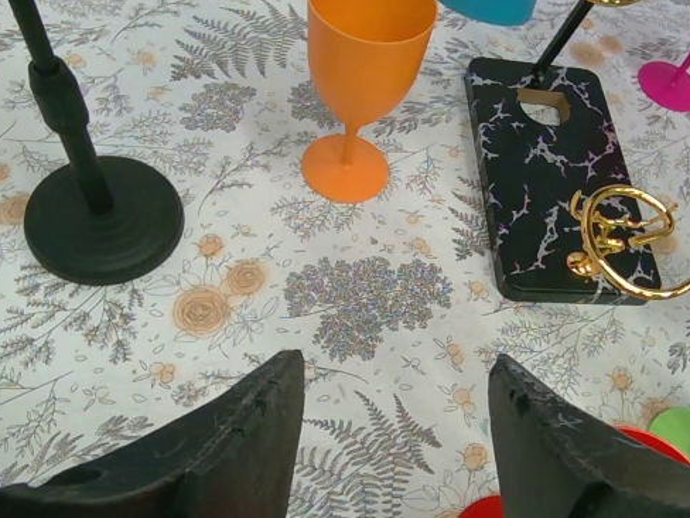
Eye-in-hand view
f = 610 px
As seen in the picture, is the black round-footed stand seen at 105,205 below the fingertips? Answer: no
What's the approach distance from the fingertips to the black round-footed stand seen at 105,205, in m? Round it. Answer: approx. 0.24 metres
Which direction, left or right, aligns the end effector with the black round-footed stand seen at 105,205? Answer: left
